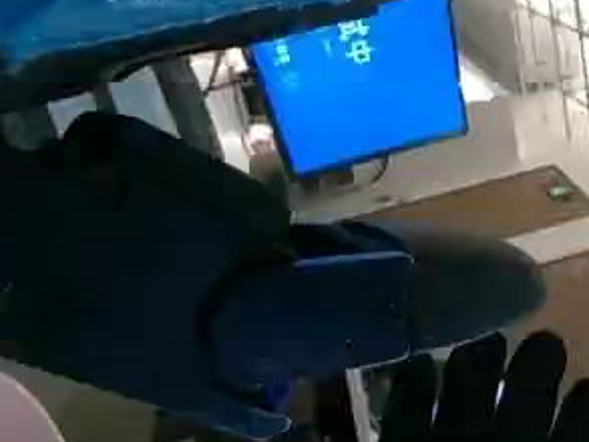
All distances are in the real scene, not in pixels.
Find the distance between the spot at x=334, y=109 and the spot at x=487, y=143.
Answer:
About 4.54 m.
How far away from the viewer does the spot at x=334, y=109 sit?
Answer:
About 1.40 m.
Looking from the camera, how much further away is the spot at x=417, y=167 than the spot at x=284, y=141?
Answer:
About 4.34 m.
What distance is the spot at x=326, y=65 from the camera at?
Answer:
About 1.34 m.
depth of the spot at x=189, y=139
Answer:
About 1.27 m.
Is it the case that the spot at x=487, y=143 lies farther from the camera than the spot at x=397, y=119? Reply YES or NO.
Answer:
YES.
